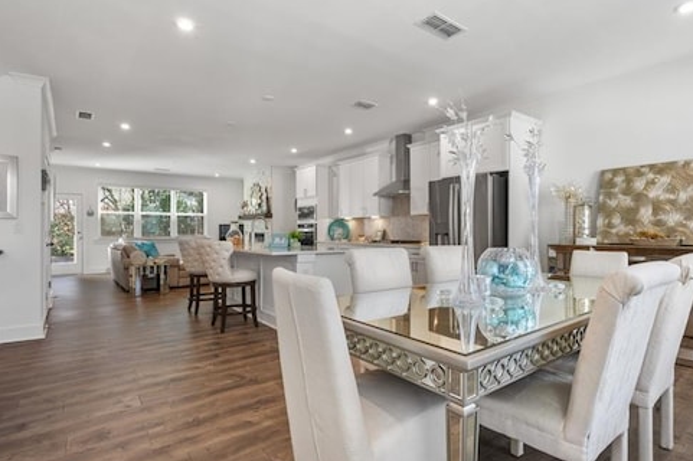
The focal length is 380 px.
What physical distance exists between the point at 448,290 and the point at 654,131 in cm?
293

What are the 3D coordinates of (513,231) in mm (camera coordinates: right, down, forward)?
(1898, 8, 4244)

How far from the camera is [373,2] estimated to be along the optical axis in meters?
2.58

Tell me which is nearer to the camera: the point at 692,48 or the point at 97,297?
the point at 692,48

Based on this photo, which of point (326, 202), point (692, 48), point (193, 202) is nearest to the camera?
point (692, 48)

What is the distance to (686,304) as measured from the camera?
1655 millimetres

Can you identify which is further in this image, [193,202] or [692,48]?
[193,202]

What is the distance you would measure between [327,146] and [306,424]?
6.27m

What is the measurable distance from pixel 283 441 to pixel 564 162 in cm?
400

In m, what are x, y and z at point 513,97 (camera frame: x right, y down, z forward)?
(1.98, -1.57, 4.42)

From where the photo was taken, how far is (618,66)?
3.53 metres

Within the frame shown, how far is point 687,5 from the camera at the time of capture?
2510 mm

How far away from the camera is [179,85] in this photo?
13.8 feet

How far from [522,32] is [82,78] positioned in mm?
4190

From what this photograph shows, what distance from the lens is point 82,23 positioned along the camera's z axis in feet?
9.75

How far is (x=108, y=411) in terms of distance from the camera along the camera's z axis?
249cm

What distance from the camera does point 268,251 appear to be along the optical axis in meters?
4.50

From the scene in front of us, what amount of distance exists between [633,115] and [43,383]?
560 centimetres

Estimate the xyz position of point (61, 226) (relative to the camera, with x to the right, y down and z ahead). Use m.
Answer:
(-7.34, -0.09, 10.36)

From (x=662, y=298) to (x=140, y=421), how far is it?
2.74 metres

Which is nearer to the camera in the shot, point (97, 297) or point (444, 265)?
point (444, 265)

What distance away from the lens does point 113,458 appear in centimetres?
197

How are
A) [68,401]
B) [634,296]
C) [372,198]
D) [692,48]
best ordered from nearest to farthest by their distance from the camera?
[634,296], [68,401], [692,48], [372,198]
